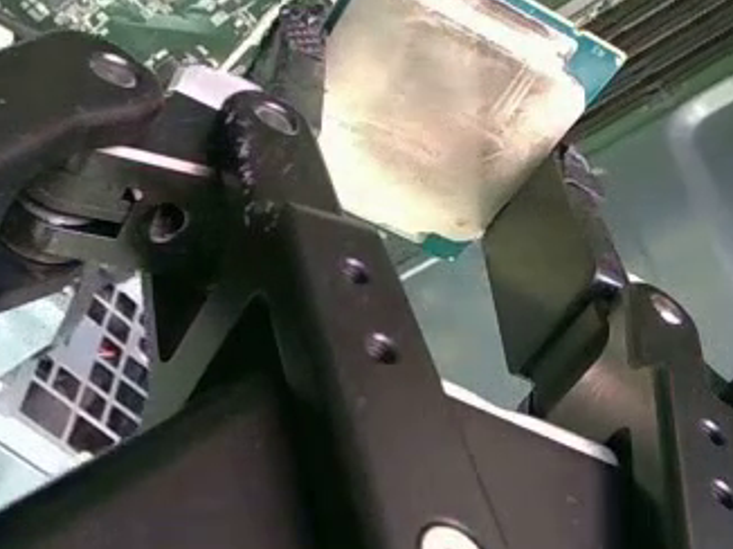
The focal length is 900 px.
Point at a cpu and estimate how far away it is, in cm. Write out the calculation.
Location: (448, 106)
Edge pixels: (326, 43), (540, 158)
Apparent size = sqrt((540 - 326)**2 + (158 - 43)**2) = 243 px
Actual size ~ 4.1 cm
Depth = focal length * actual size / apparent size = 900 * 4.1 / 243 = 15.2 cm
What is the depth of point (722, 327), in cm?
24.2
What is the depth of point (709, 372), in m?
0.114
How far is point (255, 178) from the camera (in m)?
0.098
